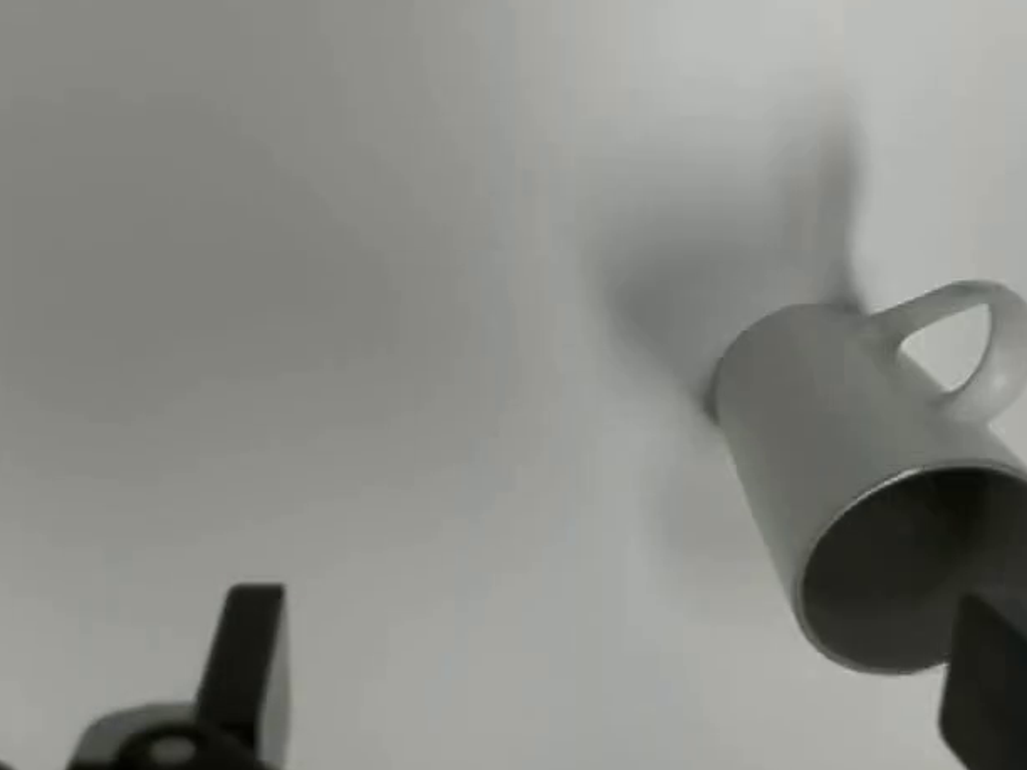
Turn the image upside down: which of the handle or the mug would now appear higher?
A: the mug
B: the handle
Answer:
A
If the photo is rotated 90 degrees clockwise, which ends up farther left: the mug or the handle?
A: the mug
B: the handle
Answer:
A
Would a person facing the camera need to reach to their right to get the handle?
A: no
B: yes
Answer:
A
